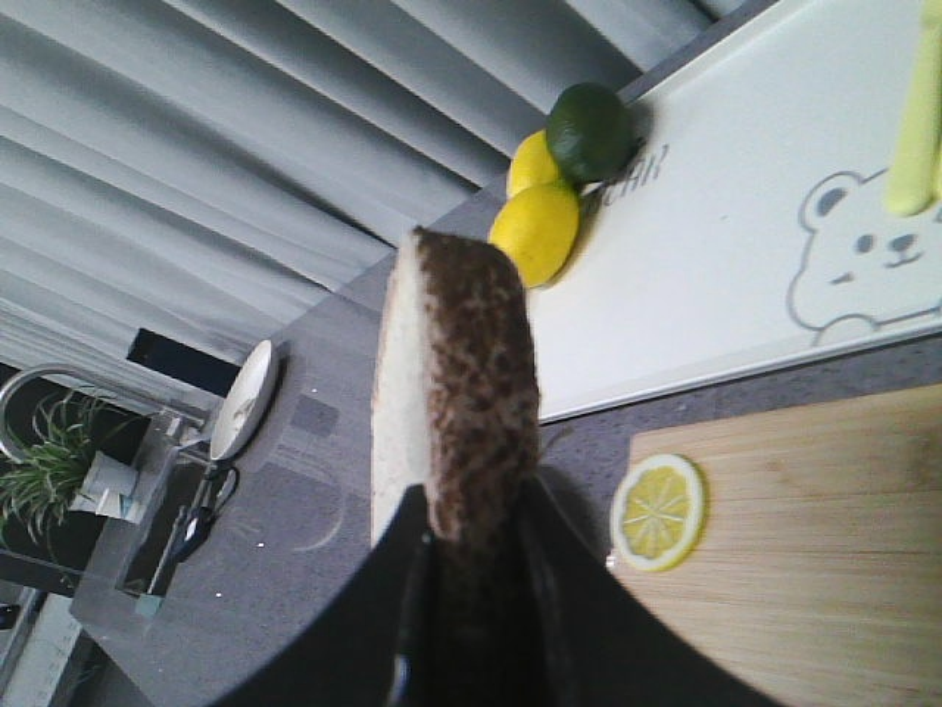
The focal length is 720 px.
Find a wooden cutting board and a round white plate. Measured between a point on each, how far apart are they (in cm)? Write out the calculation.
Wooden cutting board: at (805, 589), depth: about 27.9 cm
Round white plate: at (253, 391), depth: about 125.9 cm
Gap in the image plane: about 49.8 cm
Depth gap = 125.9 - 27.9 = 98.0 cm
Distance = sqrt(gap in the image plane^2 + depth gap^2) = sqrt(49.8^2 + 98.0^2) = 109.9 cm
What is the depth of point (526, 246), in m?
0.543
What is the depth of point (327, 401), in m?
0.923
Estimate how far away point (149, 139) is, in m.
0.900
